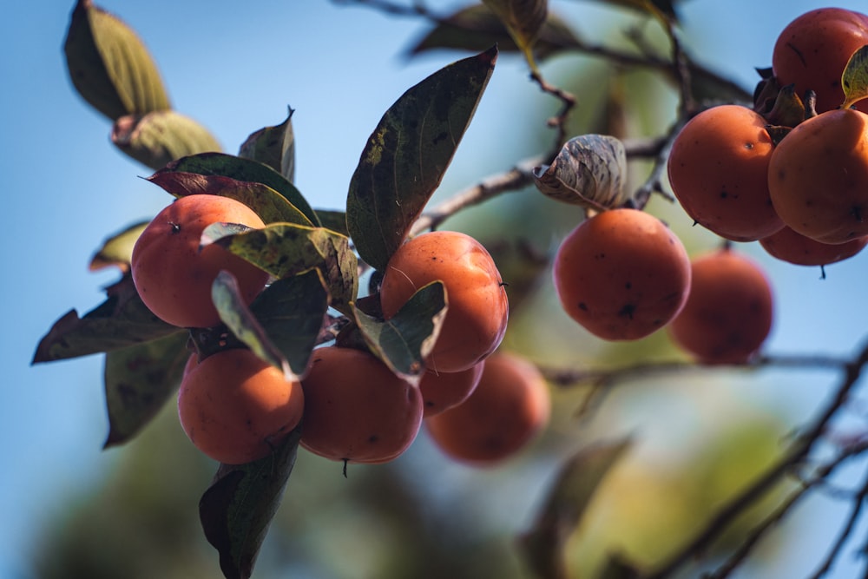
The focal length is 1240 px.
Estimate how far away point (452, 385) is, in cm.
59.4
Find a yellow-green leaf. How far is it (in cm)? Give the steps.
Position in the image: (161, 137)
Edge pixels: (111, 134), (219, 143)
Apparent size = sqrt((219 - 111)**2 + (143 - 134)**2) = 108 px
Actual size ~ 6.5 cm
Distance = focal length * actual size / apparent size = 1240 * 6.5 / 108 = 74.6 cm
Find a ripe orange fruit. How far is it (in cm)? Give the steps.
Position in the image: (462, 295)
Edge pixels: (415, 238), (488, 354)
Apparent size = sqrt((488 - 415)**2 + (354 - 238)**2) = 137 px
Actual size ~ 6.1 cm
Distance = focal length * actual size / apparent size = 1240 * 6.1 / 137 = 55.2 cm
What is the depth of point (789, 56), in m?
0.601
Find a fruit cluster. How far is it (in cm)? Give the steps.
Position in the image: (343, 375)
Edge pixels: (141, 299), (548, 403)
Apparent size = sqrt((548 - 141)**2 + (403 - 299)**2) = 420 px
Actual size ~ 18.6 cm
Distance = focal length * actual size / apparent size = 1240 * 18.6 / 420 = 54.9 cm
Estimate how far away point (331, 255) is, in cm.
53.0
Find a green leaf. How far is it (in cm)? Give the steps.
Position in the image: (412, 154)
Edge pixels: (357, 250), (490, 49)
Apparent size = sqrt((490 - 357)**2 + (250 - 49)**2) = 241 px
Actual size ~ 11.2 cm
Distance = focal length * actual size / apparent size = 1240 * 11.2 / 241 = 57.6 cm
